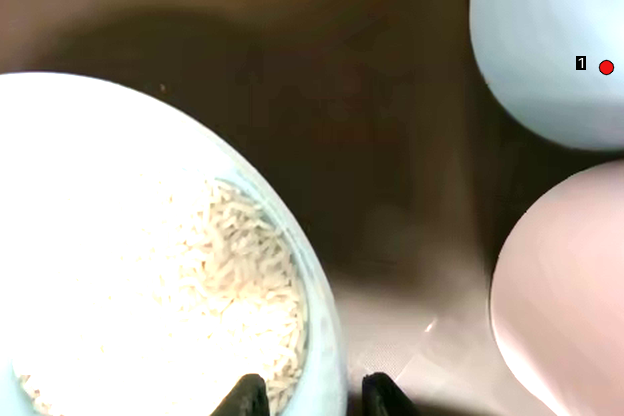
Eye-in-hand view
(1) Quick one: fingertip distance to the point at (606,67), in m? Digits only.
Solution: 0.087
